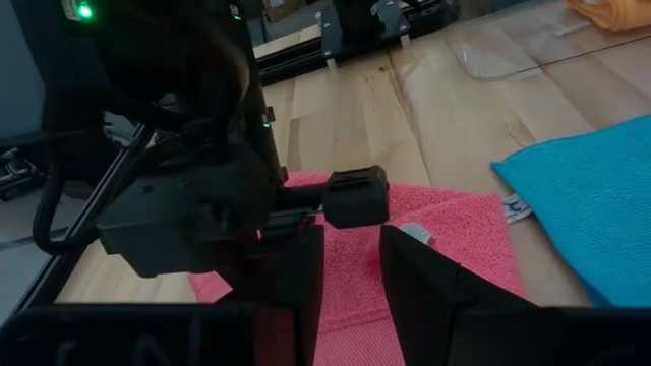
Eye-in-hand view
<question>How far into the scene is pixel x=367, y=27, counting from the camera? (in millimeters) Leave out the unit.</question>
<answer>465</answer>
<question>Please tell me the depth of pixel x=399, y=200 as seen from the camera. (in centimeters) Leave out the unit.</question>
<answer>27.3</answer>
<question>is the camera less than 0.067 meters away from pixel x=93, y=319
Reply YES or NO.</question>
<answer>YES</answer>
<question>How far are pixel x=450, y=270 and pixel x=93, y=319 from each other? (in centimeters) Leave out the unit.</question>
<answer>6.4</answer>
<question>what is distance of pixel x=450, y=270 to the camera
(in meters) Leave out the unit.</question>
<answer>0.072</answer>
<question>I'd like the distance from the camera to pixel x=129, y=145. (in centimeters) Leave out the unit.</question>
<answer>48.8</answer>
